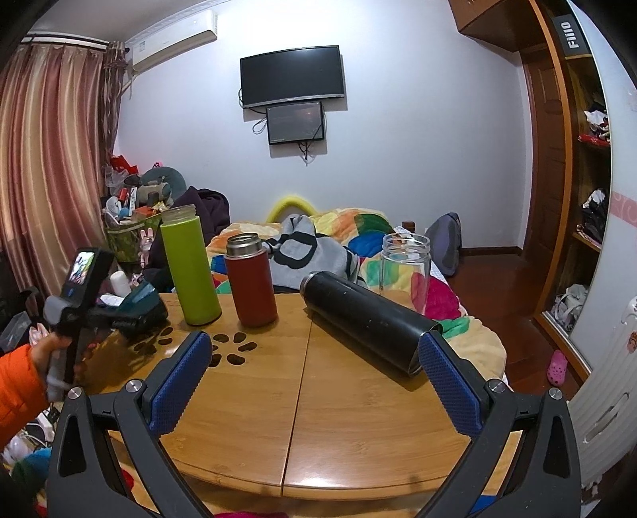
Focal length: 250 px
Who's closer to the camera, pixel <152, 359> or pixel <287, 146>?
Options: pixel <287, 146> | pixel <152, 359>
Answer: pixel <152, 359>
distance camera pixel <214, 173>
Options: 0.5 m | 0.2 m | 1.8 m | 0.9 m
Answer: 1.8 m
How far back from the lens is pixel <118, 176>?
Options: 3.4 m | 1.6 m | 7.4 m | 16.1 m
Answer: 1.6 m
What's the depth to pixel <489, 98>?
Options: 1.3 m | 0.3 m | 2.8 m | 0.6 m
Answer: 1.3 m
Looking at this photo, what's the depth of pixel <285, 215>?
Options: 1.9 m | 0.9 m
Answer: 1.9 m
